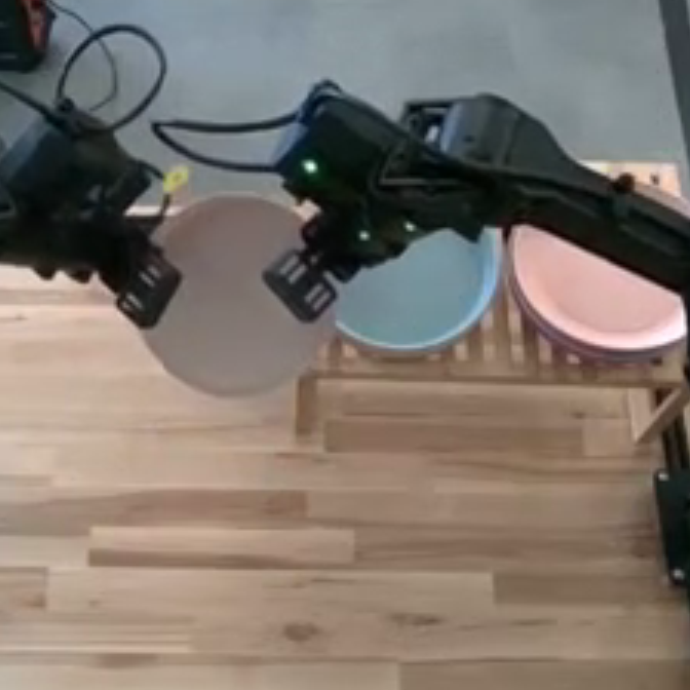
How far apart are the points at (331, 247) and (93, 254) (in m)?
0.191
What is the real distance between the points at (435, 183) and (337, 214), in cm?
13.7
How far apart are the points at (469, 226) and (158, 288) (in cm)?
24.6
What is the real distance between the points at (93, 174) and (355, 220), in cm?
20.1
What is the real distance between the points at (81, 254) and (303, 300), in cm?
18.1
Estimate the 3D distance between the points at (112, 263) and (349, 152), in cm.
23.7
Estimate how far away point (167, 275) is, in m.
0.776
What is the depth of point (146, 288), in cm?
78.0
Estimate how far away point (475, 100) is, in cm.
64.2
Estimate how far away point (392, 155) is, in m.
0.663
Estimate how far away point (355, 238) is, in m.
0.768
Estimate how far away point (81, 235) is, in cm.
77.5
